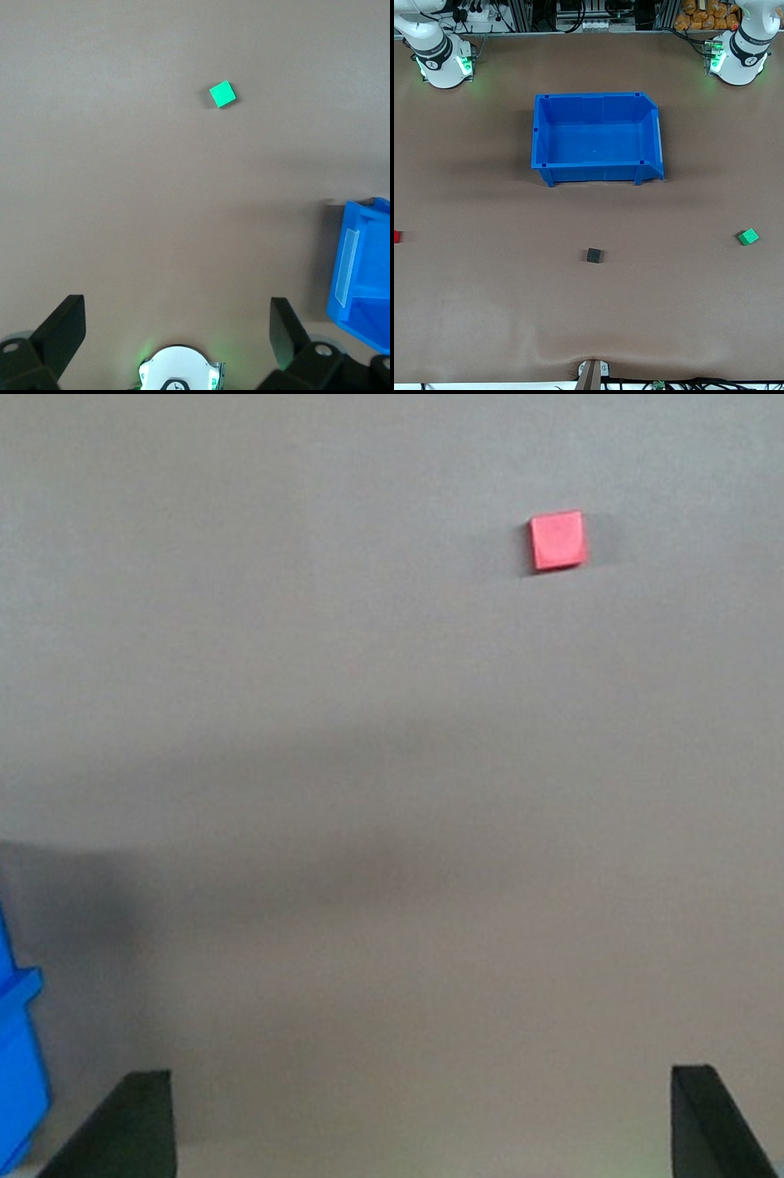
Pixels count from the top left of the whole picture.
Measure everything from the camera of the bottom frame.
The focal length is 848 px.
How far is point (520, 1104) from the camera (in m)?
0.712
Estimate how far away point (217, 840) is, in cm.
66.1
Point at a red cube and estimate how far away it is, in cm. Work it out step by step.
Pixel: (559, 539)
Edge pixels: (530, 545), (587, 537)
Size in the image = √((587 − 530)² + (545 − 537)²) = 58 px
Physical size ≈ 3.9 cm
Distance = focal length × physical size / size in the image = 848 × 3.9 / 58 = 57.0 cm
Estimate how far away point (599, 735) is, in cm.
64.3
